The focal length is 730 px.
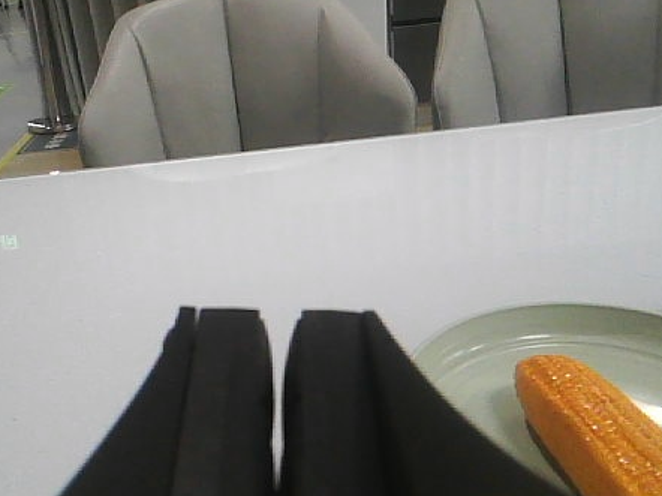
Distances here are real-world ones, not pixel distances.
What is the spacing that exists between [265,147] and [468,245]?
0.600m

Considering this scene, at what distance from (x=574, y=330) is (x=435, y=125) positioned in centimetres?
69.0

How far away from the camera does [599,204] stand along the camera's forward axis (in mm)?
661

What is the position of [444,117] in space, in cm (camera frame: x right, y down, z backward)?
(16.7, -19.3, -108.8)

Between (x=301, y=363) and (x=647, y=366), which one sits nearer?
(x=301, y=363)

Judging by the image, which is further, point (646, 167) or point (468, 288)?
point (646, 167)

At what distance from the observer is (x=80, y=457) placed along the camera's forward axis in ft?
1.315

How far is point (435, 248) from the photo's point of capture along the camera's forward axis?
1.979 feet

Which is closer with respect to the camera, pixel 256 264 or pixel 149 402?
pixel 149 402

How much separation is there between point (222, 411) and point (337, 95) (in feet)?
3.403

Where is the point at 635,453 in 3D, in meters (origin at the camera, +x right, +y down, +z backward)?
(0.124, 0.083, -0.320)

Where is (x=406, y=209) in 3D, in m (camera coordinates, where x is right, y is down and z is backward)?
(0.069, -0.036, -0.680)

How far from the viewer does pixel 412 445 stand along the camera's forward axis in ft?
0.263

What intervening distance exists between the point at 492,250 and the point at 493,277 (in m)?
0.045

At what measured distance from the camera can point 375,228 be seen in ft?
2.123

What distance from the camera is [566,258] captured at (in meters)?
0.574

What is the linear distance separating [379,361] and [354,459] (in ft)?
0.053

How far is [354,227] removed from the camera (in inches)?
25.73

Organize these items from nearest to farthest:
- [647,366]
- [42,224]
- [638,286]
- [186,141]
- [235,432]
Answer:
[235,432], [647,366], [638,286], [42,224], [186,141]

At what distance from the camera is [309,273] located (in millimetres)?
577

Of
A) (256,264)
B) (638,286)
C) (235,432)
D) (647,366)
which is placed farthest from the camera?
(256,264)

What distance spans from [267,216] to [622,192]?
321 millimetres

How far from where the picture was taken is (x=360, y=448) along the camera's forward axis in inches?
3.48
